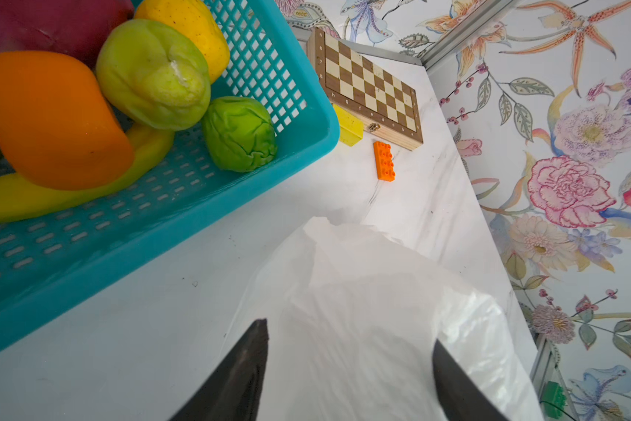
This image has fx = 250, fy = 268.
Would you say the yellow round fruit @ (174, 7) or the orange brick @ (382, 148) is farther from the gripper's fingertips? The orange brick.
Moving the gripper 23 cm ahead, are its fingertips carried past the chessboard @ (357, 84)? No.
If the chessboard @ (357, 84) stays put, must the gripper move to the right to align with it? Yes.
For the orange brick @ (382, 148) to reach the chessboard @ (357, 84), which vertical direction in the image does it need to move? Up.
